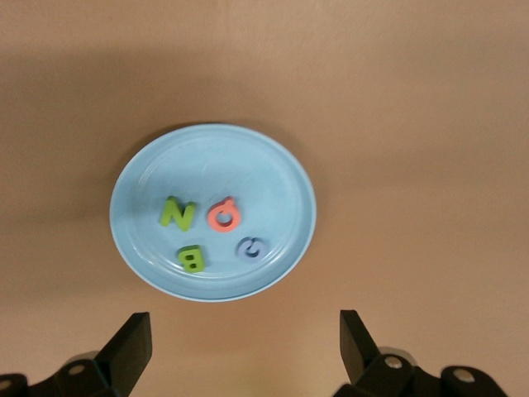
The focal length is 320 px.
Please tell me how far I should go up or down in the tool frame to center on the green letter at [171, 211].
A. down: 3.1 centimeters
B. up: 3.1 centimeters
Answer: B. up: 3.1 centimeters
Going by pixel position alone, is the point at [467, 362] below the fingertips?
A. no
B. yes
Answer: B. yes
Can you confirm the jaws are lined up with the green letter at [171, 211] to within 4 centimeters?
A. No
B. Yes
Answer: A. No
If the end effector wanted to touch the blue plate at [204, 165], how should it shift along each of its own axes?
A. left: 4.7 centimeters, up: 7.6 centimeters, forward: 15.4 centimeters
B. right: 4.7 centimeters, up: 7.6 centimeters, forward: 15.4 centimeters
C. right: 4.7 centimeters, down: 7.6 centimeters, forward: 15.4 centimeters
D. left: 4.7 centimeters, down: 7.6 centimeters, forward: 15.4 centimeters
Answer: A. left: 4.7 centimeters, up: 7.6 centimeters, forward: 15.4 centimeters
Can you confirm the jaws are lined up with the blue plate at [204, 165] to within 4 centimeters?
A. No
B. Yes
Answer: A. No
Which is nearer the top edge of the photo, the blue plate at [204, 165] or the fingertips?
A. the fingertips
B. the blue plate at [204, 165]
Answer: B. the blue plate at [204, 165]
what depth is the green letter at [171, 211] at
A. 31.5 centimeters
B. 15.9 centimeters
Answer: A. 31.5 centimeters
